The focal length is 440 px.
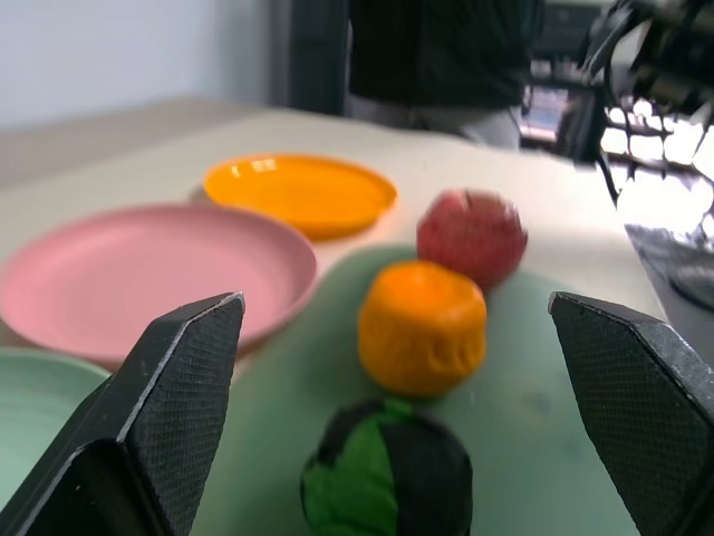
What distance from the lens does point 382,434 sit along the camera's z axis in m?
0.142

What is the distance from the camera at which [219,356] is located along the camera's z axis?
0.279 feet

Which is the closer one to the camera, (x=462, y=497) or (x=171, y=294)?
(x=462, y=497)

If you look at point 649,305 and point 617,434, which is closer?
point 617,434

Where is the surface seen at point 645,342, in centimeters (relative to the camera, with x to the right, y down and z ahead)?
(4.6, 1.2, 7.0)

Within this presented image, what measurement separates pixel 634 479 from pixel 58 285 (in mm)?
314

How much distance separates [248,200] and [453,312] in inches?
11.36

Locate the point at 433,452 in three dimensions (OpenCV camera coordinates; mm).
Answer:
(25, 59, 141)

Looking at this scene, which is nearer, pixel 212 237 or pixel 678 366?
pixel 678 366

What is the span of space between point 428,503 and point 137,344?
0.331 ft

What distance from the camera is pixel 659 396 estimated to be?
0.216 ft

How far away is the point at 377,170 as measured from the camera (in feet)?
1.928

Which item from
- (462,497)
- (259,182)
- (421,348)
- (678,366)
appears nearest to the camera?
(678,366)

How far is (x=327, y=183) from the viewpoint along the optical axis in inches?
19.95

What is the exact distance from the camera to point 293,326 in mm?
273

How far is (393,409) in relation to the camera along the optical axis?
154mm

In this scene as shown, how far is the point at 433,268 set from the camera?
243mm

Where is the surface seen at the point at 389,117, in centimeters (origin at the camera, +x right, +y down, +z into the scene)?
(6.9, -31.9, 92.5)

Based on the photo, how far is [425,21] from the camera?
82.6 centimetres

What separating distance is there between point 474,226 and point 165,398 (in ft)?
0.835

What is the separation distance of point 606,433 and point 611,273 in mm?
360

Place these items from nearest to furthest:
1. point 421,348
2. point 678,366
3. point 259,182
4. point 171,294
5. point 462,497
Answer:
point 678,366, point 462,497, point 421,348, point 171,294, point 259,182

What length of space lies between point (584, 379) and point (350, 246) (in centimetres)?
30.5
